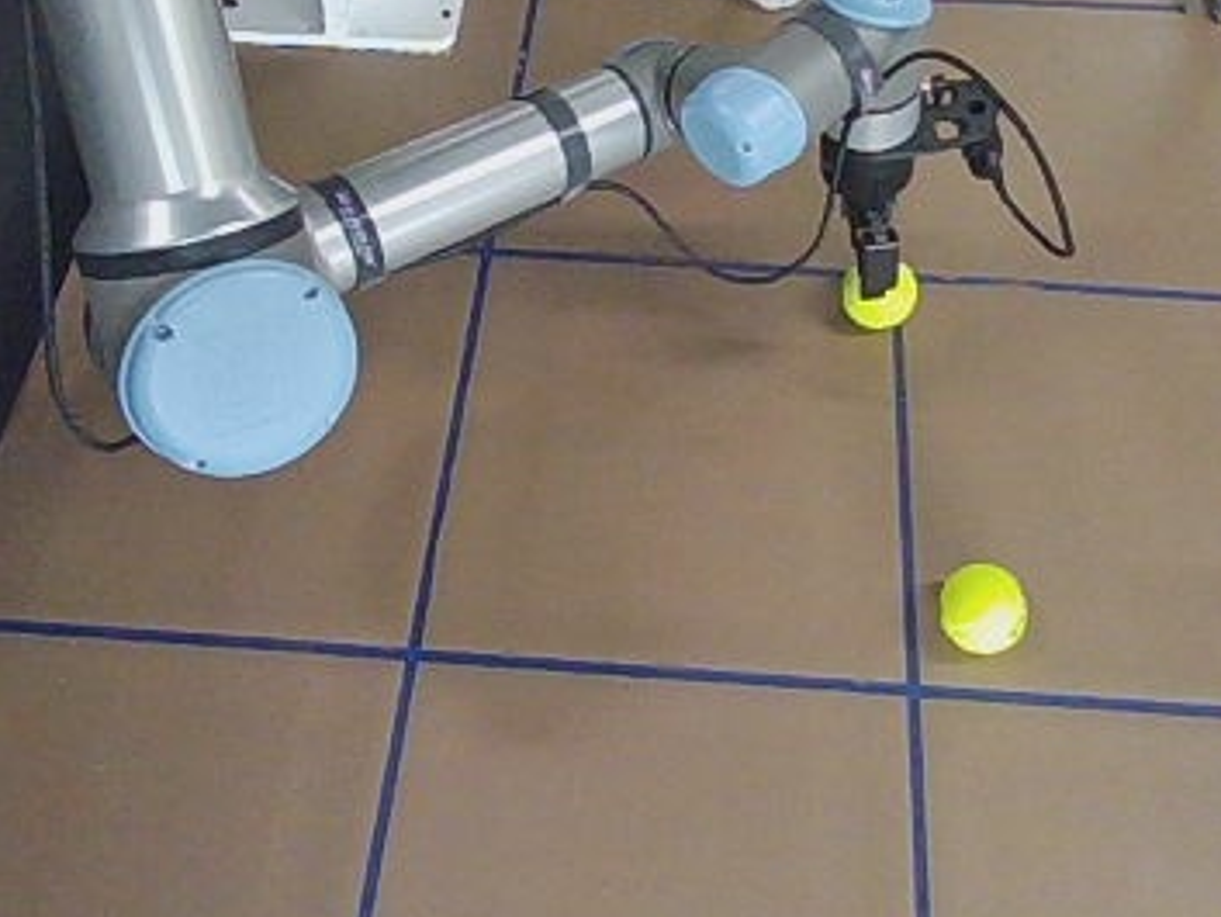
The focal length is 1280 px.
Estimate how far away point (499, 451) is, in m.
1.131
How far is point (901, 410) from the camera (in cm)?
115.7
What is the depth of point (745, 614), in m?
1.044
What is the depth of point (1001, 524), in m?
1.091
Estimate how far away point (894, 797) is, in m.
0.962
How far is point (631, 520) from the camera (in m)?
1.091
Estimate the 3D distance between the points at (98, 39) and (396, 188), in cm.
25.2
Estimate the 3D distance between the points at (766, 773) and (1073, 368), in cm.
47.3
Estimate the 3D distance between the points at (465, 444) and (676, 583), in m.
0.226
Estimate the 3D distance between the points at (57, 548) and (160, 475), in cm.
9.9
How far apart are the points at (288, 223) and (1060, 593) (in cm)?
71.4
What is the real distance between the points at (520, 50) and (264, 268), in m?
0.826
